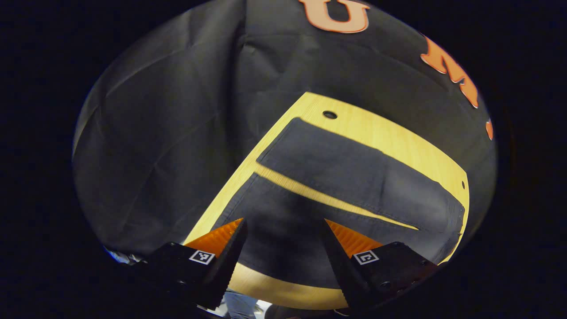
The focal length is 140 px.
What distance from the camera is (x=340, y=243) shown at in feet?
0.301

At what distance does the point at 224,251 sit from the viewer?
7.9cm

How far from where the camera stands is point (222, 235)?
0.106 metres

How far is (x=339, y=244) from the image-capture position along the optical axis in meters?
0.091

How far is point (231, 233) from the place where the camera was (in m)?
0.111

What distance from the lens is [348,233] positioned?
108mm

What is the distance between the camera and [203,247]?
3.09 inches

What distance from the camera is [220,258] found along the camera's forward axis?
2.73 inches

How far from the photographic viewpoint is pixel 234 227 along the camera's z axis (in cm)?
12.6
